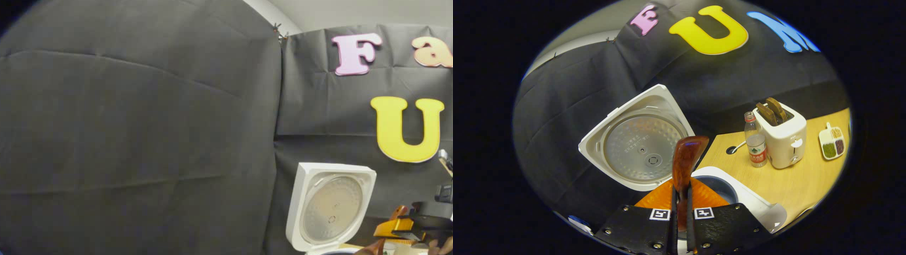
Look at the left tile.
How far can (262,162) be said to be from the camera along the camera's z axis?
1.10 m

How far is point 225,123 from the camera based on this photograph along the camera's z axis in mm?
927

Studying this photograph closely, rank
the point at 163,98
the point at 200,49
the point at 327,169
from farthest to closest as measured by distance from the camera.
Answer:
the point at 200,49 > the point at 163,98 > the point at 327,169

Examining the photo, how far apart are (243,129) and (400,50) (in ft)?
3.47

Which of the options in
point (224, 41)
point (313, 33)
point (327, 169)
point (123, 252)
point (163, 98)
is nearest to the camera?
point (327, 169)

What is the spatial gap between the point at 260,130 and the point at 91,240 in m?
0.96

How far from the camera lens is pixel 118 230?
0.50 metres

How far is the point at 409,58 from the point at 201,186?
131.3 centimetres

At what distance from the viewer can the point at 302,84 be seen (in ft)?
4.03

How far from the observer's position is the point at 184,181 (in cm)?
72.8

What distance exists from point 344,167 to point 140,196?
1.987 feet

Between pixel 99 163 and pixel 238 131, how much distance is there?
0.65m

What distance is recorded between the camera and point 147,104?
65.4cm

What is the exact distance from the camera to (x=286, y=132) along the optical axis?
46.65 inches

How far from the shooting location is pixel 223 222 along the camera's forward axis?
834 millimetres

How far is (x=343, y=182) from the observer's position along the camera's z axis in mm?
472

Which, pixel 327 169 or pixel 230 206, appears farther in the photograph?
pixel 230 206

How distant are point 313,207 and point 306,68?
1076 millimetres

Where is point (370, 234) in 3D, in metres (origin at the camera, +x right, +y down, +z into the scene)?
(0.662, 0.540, 0.674)

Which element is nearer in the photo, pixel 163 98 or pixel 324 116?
pixel 163 98

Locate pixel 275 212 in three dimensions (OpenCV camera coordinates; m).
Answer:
(0.269, 0.543, 1.064)

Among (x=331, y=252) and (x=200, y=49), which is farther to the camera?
(x=200, y=49)

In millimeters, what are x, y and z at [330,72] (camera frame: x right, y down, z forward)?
(594, -408, 1118)
